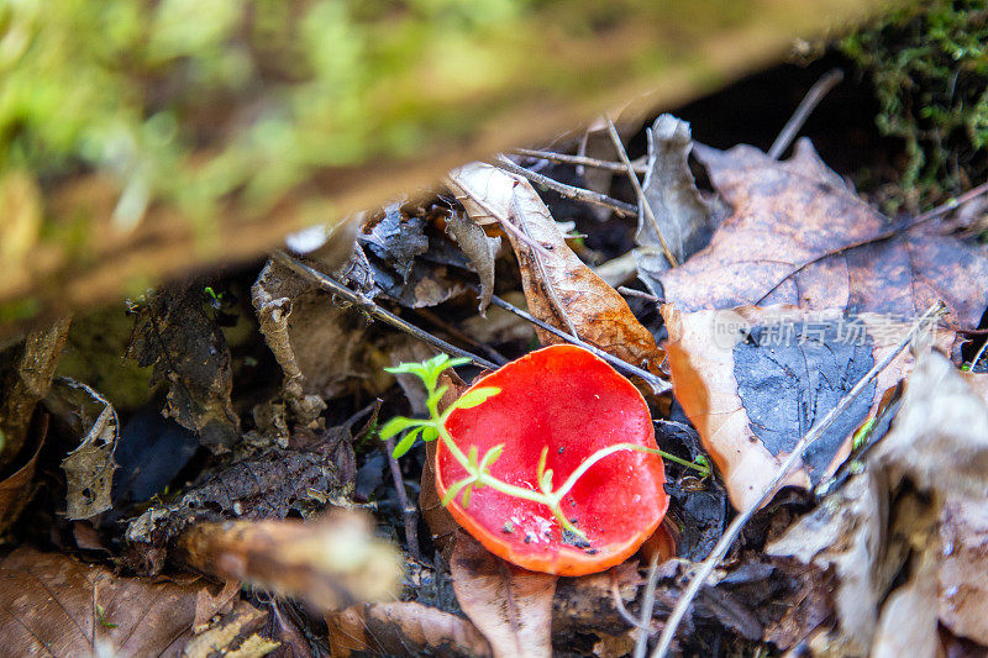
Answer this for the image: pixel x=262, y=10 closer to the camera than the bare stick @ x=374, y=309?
Yes.
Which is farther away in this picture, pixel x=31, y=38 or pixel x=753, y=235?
Pixel x=753, y=235.
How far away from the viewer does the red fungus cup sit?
0.172 m.
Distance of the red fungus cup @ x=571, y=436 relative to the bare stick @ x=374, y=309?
0.044 m.
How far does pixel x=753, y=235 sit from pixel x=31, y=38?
0.141 m.
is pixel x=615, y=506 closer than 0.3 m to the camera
Yes.
